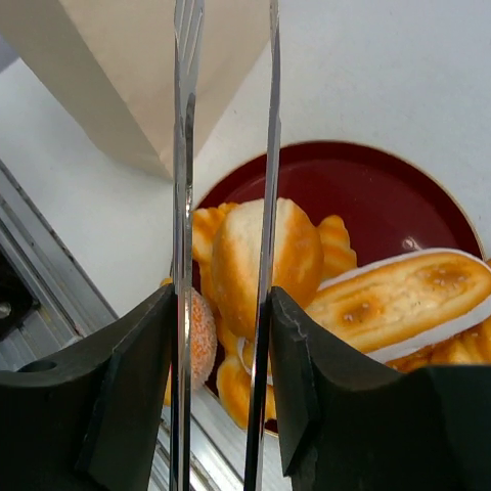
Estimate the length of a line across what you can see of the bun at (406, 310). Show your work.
Actual span ~ 7.0 cm
Opposite edges: (389, 259), (420, 348)
Apparent span = sqrt((420 - 389)**2 + (348 - 259)**2) = 94 px
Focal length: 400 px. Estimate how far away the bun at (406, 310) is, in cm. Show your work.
Distance from the camera = focal length * actual span / apparent span = 400 * 7.0 / 94 = 29.8 cm
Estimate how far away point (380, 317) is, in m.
0.297
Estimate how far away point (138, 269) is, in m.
0.454
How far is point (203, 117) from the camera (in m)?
0.455
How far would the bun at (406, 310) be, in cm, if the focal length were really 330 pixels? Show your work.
Distance from the camera = focal length * actual span / apparent span = 330 * 7.0 / 94 = 24.6 cm
